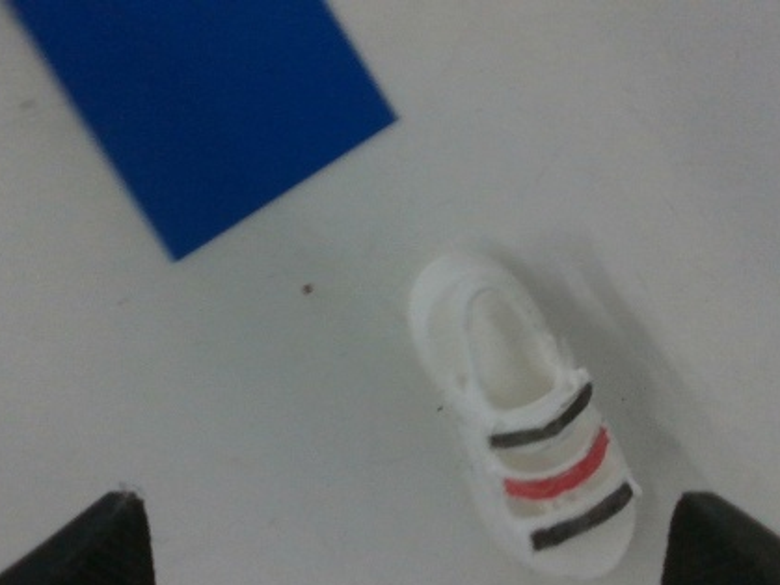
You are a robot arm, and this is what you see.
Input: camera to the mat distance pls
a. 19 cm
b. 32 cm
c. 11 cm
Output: b
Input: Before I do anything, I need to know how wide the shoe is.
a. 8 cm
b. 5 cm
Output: b
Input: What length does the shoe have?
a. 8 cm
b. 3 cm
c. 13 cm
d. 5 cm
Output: c
